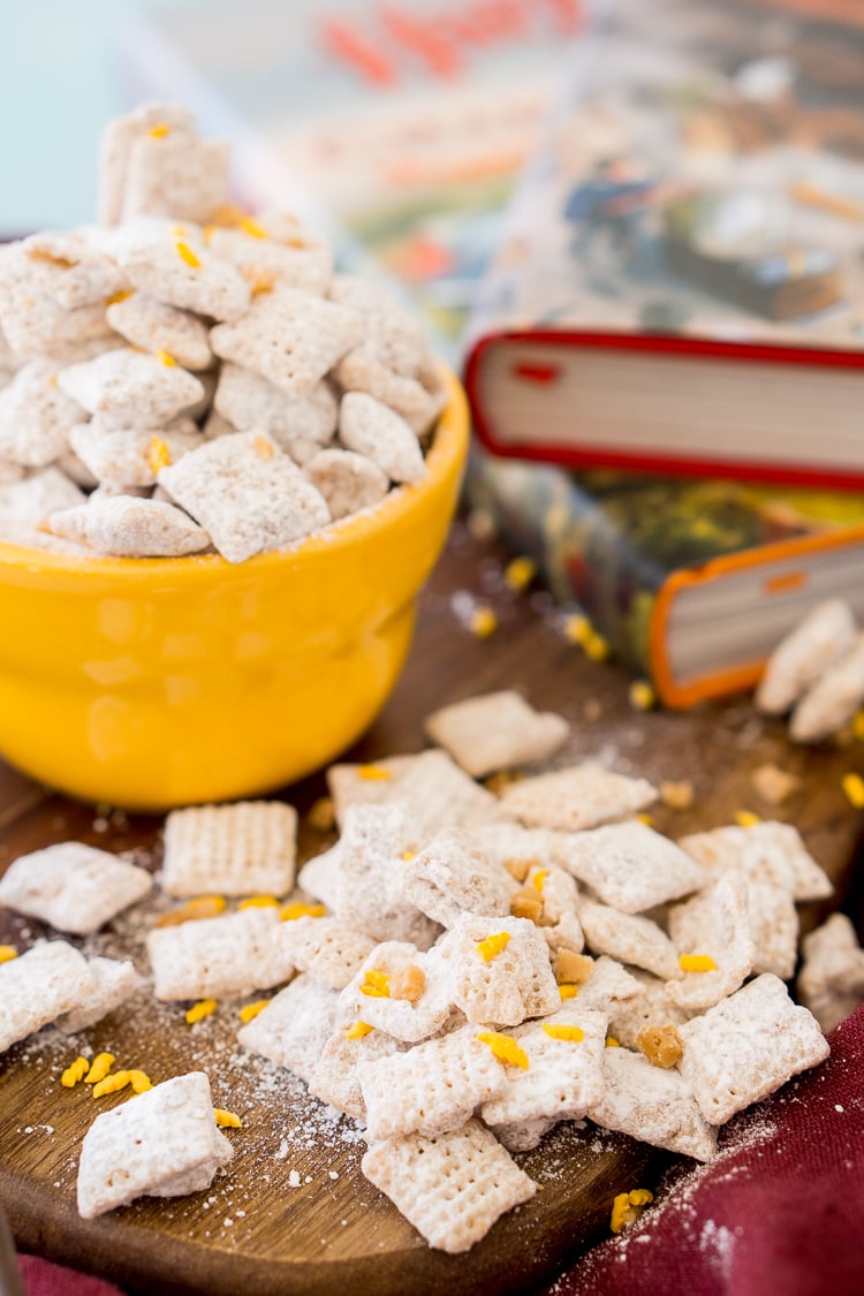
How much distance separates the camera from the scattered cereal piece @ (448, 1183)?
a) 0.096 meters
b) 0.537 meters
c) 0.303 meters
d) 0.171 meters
c
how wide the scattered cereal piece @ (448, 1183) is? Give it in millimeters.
20 millimeters
